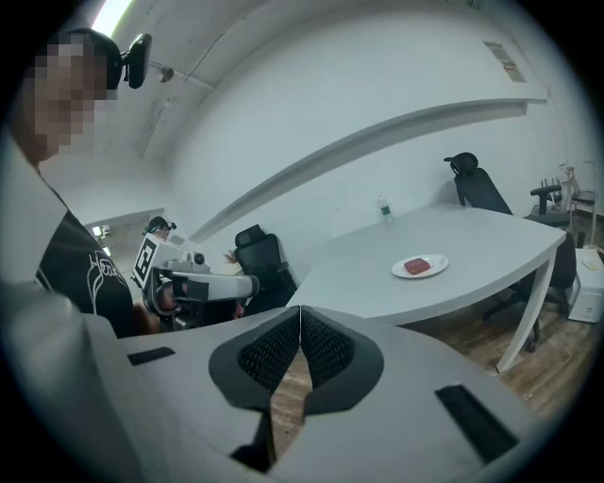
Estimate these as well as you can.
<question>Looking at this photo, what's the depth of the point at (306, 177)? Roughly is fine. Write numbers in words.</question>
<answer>four feet</answer>
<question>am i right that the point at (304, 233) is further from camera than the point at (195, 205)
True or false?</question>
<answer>false</answer>
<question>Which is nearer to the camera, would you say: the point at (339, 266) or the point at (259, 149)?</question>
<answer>the point at (339, 266)</answer>
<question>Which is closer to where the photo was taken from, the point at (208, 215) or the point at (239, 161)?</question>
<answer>the point at (239, 161)</answer>
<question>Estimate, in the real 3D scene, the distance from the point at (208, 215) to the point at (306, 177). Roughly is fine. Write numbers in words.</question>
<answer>five feet</answer>
